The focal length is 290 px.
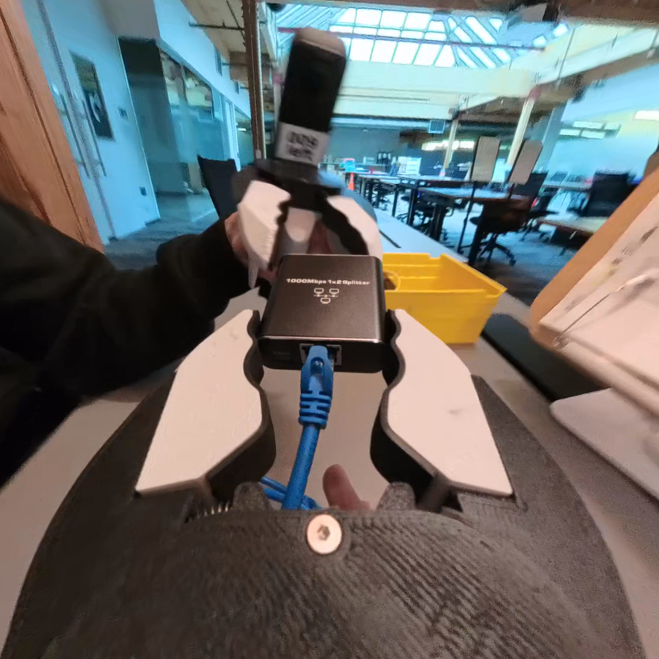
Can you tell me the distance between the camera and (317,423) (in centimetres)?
9.9

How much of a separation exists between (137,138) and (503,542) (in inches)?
241.21

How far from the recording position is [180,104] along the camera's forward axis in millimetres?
4862

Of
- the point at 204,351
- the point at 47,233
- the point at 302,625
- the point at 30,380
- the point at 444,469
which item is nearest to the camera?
the point at 302,625

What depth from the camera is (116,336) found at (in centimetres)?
31.6

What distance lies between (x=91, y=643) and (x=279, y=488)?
0.239 m

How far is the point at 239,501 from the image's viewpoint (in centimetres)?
5.7

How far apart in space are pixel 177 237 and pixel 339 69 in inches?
8.35

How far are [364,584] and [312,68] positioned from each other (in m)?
0.261

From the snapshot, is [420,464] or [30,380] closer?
[420,464]

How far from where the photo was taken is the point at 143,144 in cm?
472.2

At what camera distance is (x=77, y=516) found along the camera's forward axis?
54mm

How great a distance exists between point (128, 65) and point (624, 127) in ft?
24.765

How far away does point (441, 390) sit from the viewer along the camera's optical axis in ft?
0.278

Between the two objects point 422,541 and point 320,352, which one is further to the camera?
point 320,352

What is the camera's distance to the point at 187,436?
7.0cm

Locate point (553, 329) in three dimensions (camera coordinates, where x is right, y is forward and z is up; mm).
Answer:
(247, 327, -1)

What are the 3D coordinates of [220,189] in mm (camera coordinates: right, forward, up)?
(-472, 1252, 604)

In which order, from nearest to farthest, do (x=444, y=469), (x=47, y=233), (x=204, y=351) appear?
(x=444, y=469) < (x=204, y=351) < (x=47, y=233)

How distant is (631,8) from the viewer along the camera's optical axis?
4114 mm

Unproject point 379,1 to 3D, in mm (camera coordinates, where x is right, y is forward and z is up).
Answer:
(666, 3969, 4405)

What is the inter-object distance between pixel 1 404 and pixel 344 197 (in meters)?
0.365

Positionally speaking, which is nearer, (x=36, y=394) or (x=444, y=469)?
(x=444, y=469)
